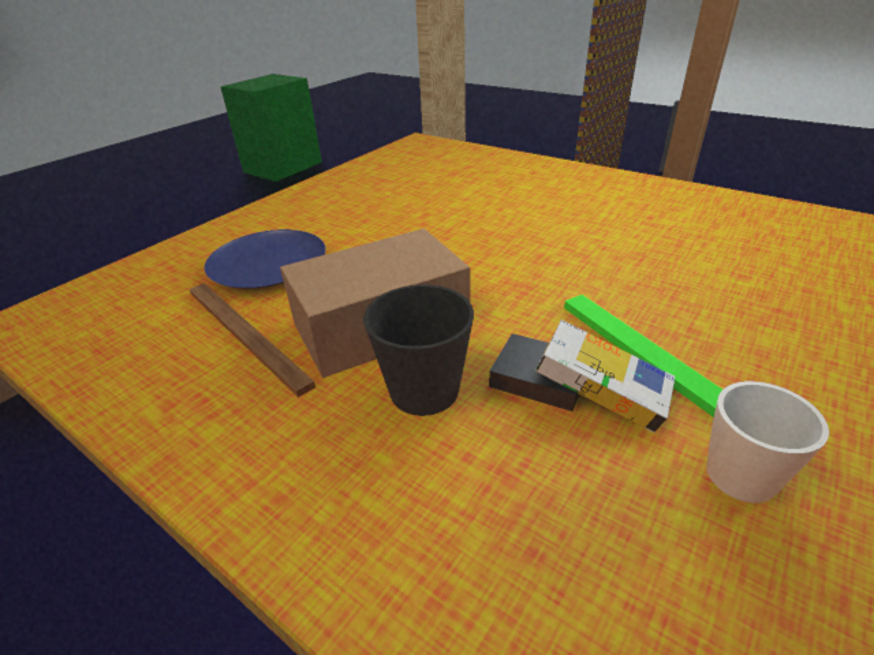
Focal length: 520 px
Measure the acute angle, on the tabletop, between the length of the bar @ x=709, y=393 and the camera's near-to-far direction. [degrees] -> 27°
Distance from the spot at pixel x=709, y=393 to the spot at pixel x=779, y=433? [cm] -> 6.2 centimeters
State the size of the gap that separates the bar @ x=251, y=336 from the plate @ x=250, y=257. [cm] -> 0.8 centimeters
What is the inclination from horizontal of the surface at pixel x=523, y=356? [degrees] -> 0°
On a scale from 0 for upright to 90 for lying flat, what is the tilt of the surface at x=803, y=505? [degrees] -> 90°
